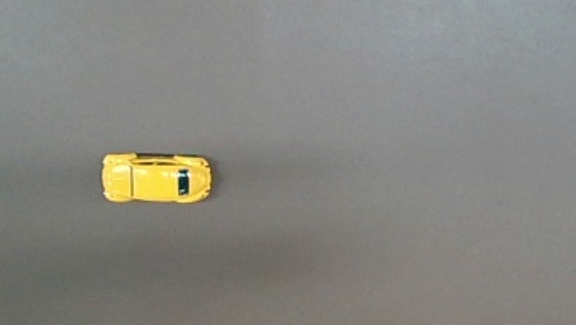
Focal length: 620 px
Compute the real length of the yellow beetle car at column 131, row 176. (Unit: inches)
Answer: 4.0 in
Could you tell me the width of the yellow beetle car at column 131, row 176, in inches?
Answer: 1.7 in
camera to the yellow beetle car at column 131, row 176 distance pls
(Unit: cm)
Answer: 57.3 cm
